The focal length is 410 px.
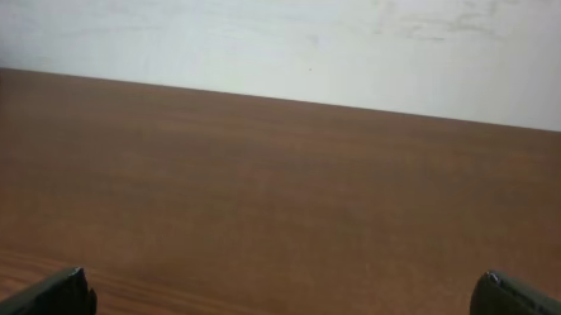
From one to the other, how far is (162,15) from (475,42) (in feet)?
1.466

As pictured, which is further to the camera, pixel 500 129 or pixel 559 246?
pixel 500 129

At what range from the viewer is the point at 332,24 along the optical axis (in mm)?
566

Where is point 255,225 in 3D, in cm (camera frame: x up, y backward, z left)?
(-6.3, -38.2, 2.3)

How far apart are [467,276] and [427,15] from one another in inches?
13.80

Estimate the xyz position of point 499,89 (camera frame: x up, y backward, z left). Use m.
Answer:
(0.096, -0.566, -0.306)

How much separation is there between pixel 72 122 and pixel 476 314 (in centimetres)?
55.9

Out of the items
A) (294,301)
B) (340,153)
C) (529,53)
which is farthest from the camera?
(529,53)

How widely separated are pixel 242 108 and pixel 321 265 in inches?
12.61

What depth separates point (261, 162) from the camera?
18.77 inches

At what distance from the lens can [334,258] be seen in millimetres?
349

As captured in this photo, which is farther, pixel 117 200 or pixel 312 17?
pixel 312 17

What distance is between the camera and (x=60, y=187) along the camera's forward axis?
42.0cm

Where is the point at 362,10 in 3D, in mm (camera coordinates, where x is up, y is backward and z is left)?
(200, -549, -112)

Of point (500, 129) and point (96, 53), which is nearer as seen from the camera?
point (500, 129)

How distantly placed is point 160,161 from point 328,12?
302 millimetres

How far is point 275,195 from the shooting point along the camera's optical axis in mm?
422

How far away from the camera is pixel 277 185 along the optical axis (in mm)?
438

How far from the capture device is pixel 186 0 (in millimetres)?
589

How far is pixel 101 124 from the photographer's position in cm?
54.4

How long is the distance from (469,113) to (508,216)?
230mm

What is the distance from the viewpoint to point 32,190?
0.414m

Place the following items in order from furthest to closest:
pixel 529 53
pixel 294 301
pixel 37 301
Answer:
pixel 529 53, pixel 294 301, pixel 37 301
